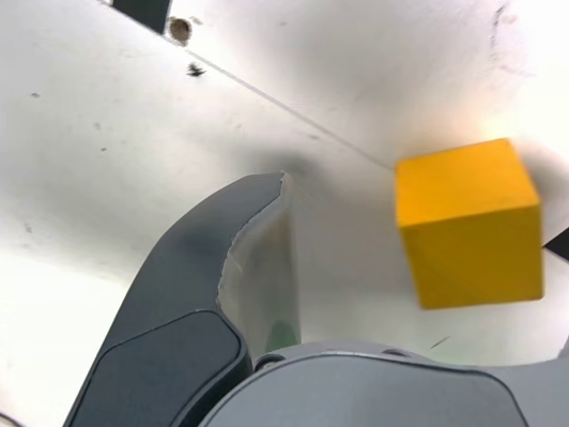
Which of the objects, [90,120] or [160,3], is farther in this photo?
[90,120]

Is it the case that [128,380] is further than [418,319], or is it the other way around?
[418,319]

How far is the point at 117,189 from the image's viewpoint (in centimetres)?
19.6

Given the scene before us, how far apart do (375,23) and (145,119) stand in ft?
0.31

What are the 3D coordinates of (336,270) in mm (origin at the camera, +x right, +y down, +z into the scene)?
(25, 27, 199)

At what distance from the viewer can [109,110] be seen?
17.0 centimetres

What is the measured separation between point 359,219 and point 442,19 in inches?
3.25

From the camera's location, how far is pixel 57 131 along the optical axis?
7.13 inches

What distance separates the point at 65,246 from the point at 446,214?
19.9 centimetres

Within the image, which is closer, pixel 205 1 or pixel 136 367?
pixel 136 367

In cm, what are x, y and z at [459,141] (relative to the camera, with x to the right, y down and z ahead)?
(6.3, -2.6, 15.0)

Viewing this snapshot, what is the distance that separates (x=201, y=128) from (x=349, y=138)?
2.30 inches

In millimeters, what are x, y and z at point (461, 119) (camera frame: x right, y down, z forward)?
(62, -33, 145)

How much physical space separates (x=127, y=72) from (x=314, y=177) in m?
0.08

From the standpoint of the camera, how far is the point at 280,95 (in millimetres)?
152

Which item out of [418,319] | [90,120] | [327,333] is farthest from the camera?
[327,333]

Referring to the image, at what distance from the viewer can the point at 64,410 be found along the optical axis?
14.44 inches

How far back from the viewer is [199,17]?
141 mm

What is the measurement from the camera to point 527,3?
0.12m

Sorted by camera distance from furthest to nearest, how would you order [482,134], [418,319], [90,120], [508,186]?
[418,319] > [90,120] > [482,134] > [508,186]

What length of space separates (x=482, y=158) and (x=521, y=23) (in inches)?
1.65

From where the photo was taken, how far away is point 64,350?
301 mm

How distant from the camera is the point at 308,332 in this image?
0.760 feet
